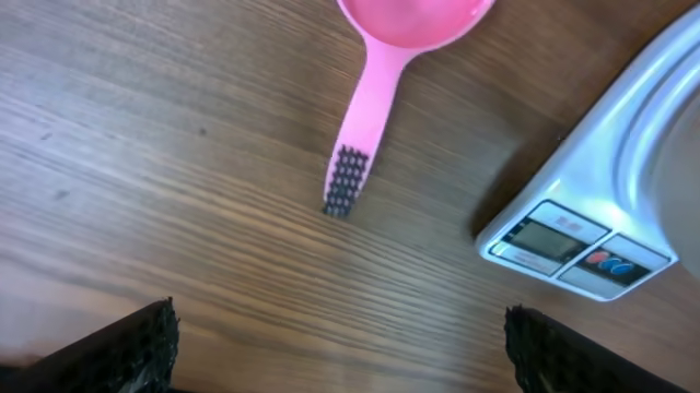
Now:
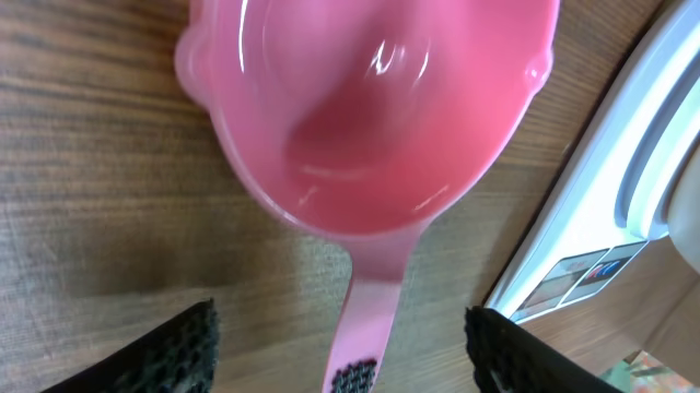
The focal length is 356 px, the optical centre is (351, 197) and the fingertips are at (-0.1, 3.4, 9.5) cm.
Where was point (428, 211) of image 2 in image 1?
[422, 40]
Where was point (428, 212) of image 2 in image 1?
[421, 42]
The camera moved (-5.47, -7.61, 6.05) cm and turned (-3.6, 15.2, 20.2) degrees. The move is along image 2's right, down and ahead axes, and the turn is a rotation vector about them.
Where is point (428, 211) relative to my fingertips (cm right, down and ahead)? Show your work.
Same point in image 1: (422, 40)
Lens distortion: small
Without the rotation = (422, 40) rotated by (3.6, -15.2, -20.2) degrees = (265, 13)
Disparity in y = 13 − 211 = -198 px
Pixels from centre = 13 − 197 = -184 px
Depth = (focal length × move down − pixels from centre × move ahead) ÷ disparity = (356 × (-7.61) − (-184) × 6.05) ÷ (-198) = (-2709.16 − (-1113.2)) ÷ (-198) = -1595.96 ÷ (-198) = 8.1 cm
Right of the camera = (x − centre x) × depth ÷ focal length = (428 − 351) × 8.1 ÷ 356 = 1.8 cm
Down from the camera = (y − centre y) × depth ÷ focal length = (211 − 197) × 8.1 ÷ 356 = 0.3 cm
Offset = (right, down, depth) − fingertips = (1.8, 0.3, 8.1) − (-0.1, 3.4, 9.5) = (1.9, -3.1, -1.4) cm
Is that point where the fingertips would close? no
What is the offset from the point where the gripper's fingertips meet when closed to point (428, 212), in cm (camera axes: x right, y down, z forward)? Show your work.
Same point in image 1: (421, 42)
Lens distortion: small
Without the rotation = (421, 42) rotated by (3.6, -15.2, -20.2) degrees = (264, 16)
Disparity in y = 16 − 212 = -196 px
Pixels from centre = 16 − 197 = -181 px
Depth = (focal length × move down − pixels from centre × move ahead) ÷ disparity = (356 × (-7.61) − (-181) × 6.05) ÷ (-196) = (-2709.16 − (-1095.05)) ÷ (-196) = -1614.11 ÷ (-196) = 8.2 cm
Right of the camera = (x − centre x) × depth ÷ focal length = (428 − 351) × 8.2 ÷ 356 = 1.8 cm
Down from the camera = (y − centre y) × depth ÷ focal length = (212 − 197) × 8.2 ÷ 356 = 0.3 cm
Offset = (right, down, depth) − fingertips = (1.8, 0.3, 8.2) − (-0.1, 3.4, 9.5) = (1.9, -3.1, -1.3) cm
Is that point where the fingertips would close? no
